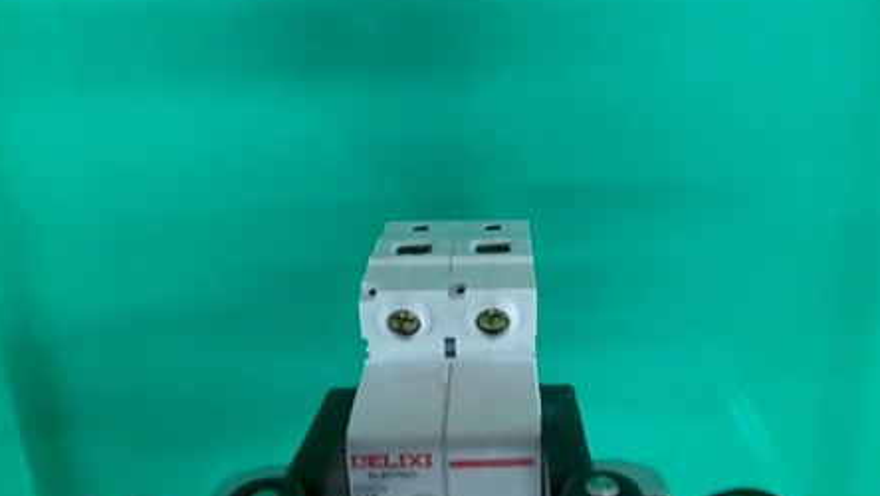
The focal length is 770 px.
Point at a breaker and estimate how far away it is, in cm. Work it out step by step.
Location: (444, 457)
Opposite edges: (351, 420), (540, 420)
Size in the image = 540 − 351 = 189 px
Physical size ≈ 3.5 cm
Distance from the camera = focal length × physical size / size in the image = 770 × 3.5 / 189 = 14.3 cm
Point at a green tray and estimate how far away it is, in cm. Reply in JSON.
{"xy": [770, 96], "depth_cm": 22.0}
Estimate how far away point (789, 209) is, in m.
0.23
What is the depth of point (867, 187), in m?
0.23
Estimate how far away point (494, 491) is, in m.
0.14
